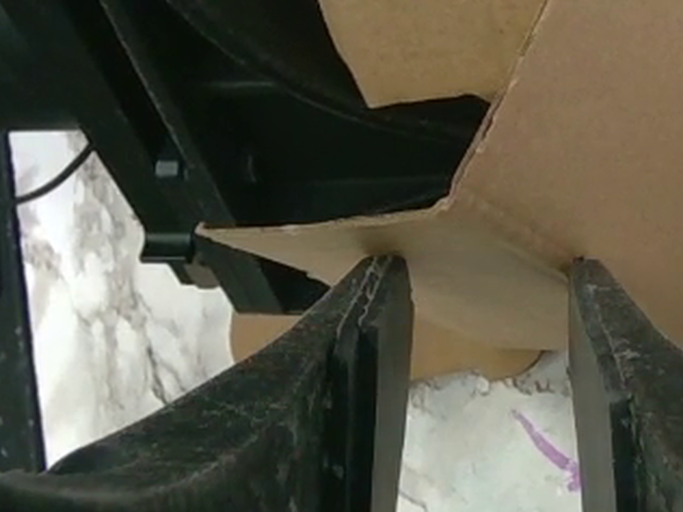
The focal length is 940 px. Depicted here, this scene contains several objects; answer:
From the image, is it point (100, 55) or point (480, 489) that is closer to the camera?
point (100, 55)

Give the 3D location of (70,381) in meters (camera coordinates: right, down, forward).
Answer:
(-0.098, 0.045, 0.381)

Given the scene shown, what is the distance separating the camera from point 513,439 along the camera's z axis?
225 millimetres

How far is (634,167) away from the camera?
149 mm

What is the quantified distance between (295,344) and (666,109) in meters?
0.079

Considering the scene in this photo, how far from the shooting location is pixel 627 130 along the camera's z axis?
14.4cm

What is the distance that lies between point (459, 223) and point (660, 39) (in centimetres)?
4.5

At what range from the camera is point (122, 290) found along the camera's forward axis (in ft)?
1.218

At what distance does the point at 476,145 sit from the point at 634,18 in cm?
3.4

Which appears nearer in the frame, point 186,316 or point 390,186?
point 390,186

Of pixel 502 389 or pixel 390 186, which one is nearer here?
pixel 390 186

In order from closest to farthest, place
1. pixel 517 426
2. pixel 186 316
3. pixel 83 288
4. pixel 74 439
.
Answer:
pixel 517 426 < pixel 186 316 < pixel 74 439 < pixel 83 288

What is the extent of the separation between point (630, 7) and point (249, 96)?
63 millimetres

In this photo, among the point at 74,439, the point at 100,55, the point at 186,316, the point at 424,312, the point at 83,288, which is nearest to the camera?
the point at 100,55

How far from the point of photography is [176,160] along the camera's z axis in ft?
0.566

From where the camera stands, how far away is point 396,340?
0.133m

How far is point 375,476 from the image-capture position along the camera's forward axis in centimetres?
11.5

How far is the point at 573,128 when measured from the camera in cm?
13.6

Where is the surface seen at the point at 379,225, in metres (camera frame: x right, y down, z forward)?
(0.006, -0.005, 0.139)

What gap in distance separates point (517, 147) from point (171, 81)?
0.055 metres

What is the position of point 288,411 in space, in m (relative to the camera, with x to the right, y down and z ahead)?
(-0.004, 0.014, 0.088)

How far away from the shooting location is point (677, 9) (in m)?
0.141

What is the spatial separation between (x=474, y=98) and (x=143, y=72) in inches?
2.02
